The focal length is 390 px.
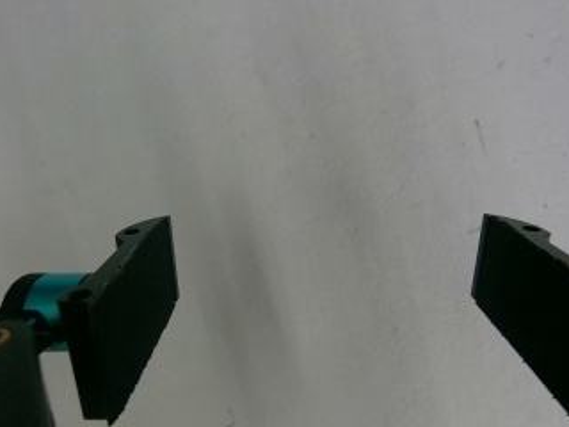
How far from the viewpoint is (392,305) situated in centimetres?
16.0

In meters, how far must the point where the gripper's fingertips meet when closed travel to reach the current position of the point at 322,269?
0.048

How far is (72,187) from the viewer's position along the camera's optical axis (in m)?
0.146

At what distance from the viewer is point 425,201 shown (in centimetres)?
16.2

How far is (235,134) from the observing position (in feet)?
0.502

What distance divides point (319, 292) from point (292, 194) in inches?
1.62

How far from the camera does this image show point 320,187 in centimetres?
15.7

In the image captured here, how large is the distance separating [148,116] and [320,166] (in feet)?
0.231

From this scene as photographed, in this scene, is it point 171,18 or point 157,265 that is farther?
point 171,18

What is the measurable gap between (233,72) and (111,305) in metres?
0.112

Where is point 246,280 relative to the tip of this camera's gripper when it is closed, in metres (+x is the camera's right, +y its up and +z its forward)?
(-0.024, -0.020, 0.042)

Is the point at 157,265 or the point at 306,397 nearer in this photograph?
the point at 157,265

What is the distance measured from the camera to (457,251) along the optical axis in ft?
0.537

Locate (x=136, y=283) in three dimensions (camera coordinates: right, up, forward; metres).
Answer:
(-0.030, -0.014, 0.079)

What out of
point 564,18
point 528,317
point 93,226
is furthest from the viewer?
point 564,18

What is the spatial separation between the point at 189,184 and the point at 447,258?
111mm

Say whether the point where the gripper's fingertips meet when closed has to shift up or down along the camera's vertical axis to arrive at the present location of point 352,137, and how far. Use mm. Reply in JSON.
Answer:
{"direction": "up", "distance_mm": 37}

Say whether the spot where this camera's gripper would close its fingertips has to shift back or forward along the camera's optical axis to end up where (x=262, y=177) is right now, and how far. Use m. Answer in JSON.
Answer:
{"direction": "forward", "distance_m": 0.042}

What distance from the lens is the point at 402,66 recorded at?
0.525ft

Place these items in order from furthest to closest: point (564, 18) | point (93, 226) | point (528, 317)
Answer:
point (564, 18)
point (93, 226)
point (528, 317)

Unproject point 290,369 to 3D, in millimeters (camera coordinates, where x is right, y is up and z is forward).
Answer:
(3, -63, 156)

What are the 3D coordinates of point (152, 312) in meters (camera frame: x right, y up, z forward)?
(-0.029, -0.022, 0.085)

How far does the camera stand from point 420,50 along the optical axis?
6.33 inches

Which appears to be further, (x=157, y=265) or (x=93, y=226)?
(x=93, y=226)

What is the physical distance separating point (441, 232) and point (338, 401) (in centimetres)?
8.2

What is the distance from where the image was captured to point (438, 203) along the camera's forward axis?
0.163 metres
